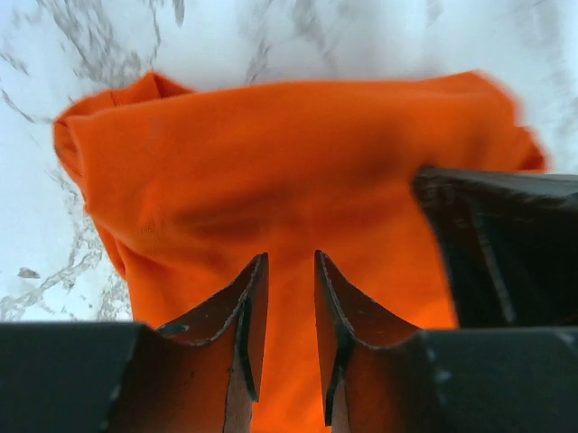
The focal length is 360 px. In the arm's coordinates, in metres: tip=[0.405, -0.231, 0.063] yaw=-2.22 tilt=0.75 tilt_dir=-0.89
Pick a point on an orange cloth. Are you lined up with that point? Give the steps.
Orange cloth: pixel (197, 182)
Where the gripper would land if it went straight down: (283, 253)
Gap right in the image ≈ -0.036 m
Gap up in the image ≈ 0.034 m
Image right, in the arm's axes = (cos(yaw), sin(yaw)) = (cos(-2.22), sin(-2.22)) = (-0.605, -0.797)
Image up, in the arm's axes = (-sin(yaw), cos(yaw)) = (0.797, -0.605)
Move = gap right · image right + gap up · image up = -0.036 · (-0.605, -0.797) + 0.034 · (0.797, -0.605) = (0.049, 0.008) m
Target = tip + move = (0.405, -0.231) + (0.049, 0.008) = (0.454, -0.223) m
Distance to move = √(0.049² + 0.008²) = 0.050 m
Lined up (within 0.02 m)? 0.050 ≥ 0.02, so no
